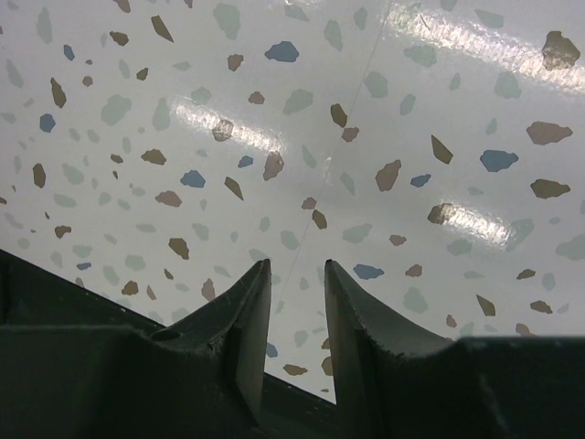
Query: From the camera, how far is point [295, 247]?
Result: roughly 248 millimeters
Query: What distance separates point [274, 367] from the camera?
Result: roughly 293 millimeters
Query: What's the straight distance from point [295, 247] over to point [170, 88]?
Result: roughly 132 millimeters
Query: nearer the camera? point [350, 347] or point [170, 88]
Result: point [350, 347]
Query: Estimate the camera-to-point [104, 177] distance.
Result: roughly 267 millimeters
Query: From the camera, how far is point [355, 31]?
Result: roughly 192 millimeters
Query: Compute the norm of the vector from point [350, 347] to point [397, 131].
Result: roughly 160 millimeters
